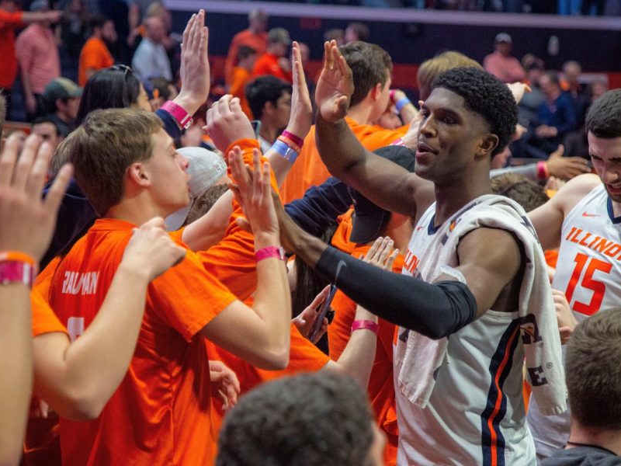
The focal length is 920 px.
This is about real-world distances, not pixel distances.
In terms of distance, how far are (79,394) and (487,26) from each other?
16.4 metres

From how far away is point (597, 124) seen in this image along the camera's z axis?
3.81 m

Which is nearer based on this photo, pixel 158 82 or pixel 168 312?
pixel 168 312

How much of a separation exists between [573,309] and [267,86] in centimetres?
424

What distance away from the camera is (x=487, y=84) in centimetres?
297

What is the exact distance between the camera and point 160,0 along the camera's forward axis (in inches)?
562

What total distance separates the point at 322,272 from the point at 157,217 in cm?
48

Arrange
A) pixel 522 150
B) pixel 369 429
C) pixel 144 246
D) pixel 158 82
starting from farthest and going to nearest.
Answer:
pixel 522 150 > pixel 158 82 > pixel 144 246 > pixel 369 429

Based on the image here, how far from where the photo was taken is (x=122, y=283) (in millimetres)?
2045

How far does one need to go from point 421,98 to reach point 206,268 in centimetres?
255

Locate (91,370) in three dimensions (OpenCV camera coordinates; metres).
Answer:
(-0.47, 0.30, 1.97)

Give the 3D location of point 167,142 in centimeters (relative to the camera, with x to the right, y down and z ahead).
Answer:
(-42, -26, 265)

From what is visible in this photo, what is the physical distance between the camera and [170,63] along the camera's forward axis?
13.0 metres

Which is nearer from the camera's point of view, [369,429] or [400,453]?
[369,429]

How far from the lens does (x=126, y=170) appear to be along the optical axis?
8.36ft

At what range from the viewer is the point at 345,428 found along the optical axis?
4.87 feet

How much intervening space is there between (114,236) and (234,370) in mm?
732

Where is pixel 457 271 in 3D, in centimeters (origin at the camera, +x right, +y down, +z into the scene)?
(42, 11, 261)

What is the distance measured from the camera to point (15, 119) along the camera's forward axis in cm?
1197

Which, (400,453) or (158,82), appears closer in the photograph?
(400,453)

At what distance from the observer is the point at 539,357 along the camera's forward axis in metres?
2.74

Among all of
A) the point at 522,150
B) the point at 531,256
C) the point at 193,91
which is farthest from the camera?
the point at 522,150

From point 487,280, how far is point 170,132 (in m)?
1.48
